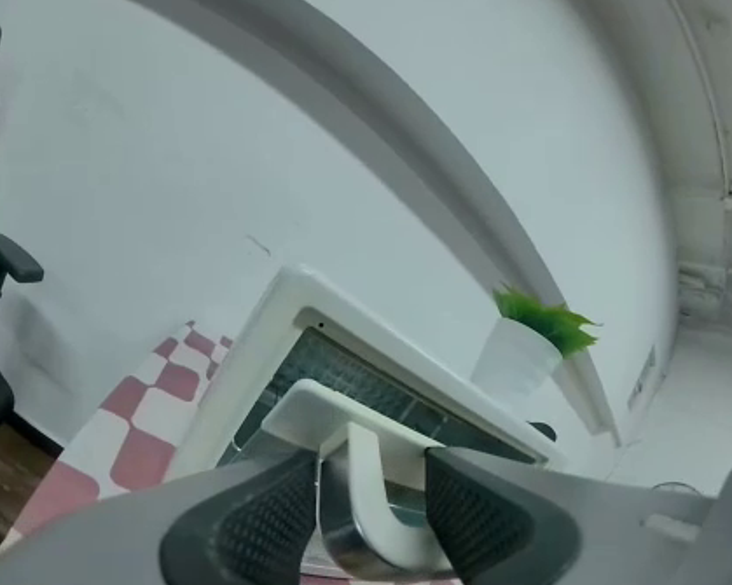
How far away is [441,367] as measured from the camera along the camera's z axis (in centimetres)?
16.4

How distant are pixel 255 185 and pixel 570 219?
965 millimetres

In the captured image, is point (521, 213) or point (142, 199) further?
point (521, 213)

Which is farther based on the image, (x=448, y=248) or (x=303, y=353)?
(x=448, y=248)

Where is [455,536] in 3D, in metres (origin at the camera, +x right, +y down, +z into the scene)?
(0.028, 0.076, 0.059)

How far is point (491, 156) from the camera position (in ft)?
2.028

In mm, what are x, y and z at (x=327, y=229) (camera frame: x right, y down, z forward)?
(-96, -159, 658)

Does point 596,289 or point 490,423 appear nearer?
point 490,423

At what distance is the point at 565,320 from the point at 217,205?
0.699m

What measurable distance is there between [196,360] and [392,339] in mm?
467

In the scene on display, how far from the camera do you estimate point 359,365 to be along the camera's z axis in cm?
16.3

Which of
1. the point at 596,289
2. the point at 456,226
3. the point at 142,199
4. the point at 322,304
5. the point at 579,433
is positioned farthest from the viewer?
the point at 579,433

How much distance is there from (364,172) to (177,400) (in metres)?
0.643

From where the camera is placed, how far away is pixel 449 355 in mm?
837

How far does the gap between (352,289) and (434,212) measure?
327 mm

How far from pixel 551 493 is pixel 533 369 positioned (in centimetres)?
29.6

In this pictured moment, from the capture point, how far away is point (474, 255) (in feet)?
2.663

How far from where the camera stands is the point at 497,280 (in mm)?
857

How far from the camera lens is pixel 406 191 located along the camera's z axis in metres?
0.710

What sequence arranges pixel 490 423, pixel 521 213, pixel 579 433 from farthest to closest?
pixel 579 433
pixel 521 213
pixel 490 423

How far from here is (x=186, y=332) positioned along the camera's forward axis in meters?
0.515

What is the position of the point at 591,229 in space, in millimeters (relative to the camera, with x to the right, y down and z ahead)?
(851, -266, 822)

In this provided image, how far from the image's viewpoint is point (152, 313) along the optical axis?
0.539 m
